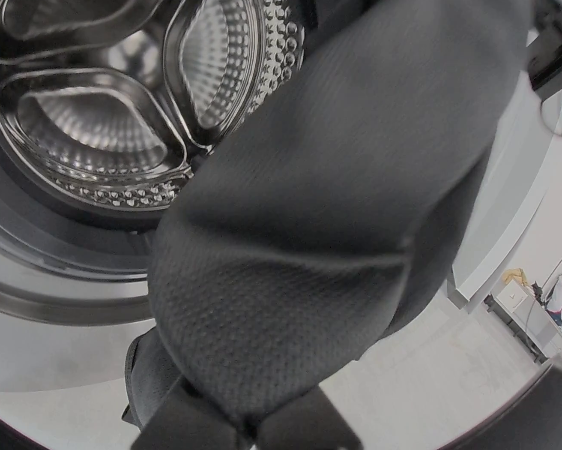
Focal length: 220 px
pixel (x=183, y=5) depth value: 24.5 cm
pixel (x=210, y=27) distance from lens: 30.5 cm
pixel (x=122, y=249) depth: 16.9 cm
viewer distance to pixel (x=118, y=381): 30.0 cm
